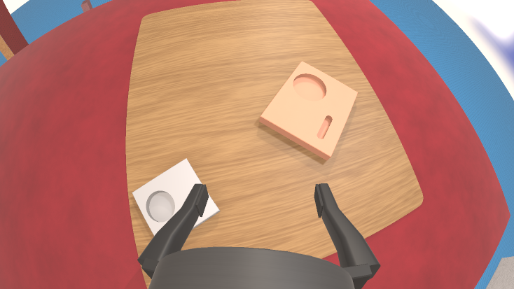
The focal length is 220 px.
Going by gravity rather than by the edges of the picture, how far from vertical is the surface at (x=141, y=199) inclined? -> 90°
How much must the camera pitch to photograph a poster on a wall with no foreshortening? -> 66°
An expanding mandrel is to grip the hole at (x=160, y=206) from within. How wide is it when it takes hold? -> 30 mm
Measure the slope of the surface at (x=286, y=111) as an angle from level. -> 0°
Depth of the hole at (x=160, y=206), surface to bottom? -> 8 mm
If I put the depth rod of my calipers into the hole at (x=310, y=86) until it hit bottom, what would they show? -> 6 mm
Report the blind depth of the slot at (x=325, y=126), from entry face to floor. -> 6 mm
